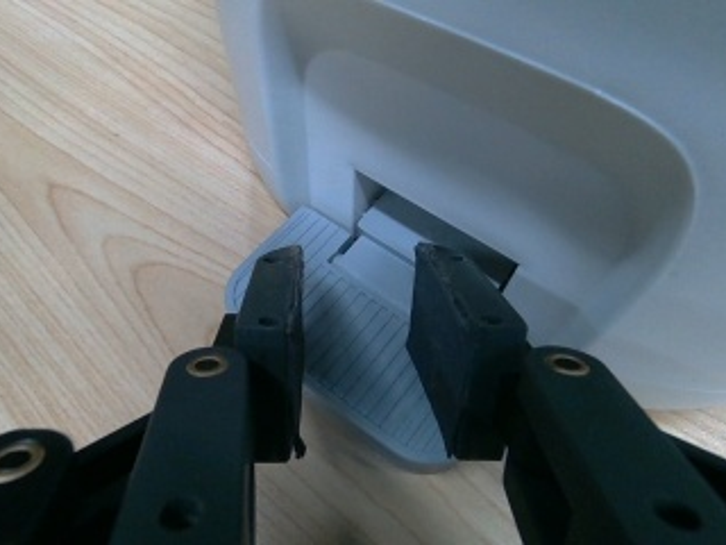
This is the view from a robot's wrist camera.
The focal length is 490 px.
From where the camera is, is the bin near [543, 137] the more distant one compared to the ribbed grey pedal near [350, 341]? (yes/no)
No.
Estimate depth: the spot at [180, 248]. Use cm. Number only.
13.6
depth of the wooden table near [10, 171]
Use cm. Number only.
14.9
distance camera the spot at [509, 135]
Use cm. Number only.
7.8
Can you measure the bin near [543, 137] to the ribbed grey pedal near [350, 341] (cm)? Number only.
5.0
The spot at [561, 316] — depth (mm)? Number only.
86
